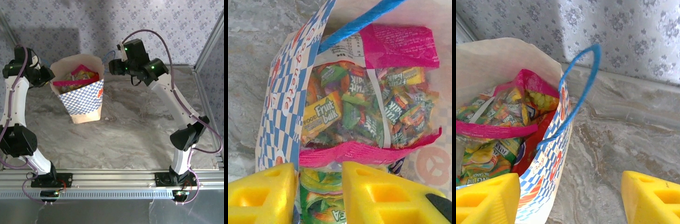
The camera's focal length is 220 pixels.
> Tell the distance of the fingers tips to the green packet at pixel (x=320, y=180).
13.7 cm
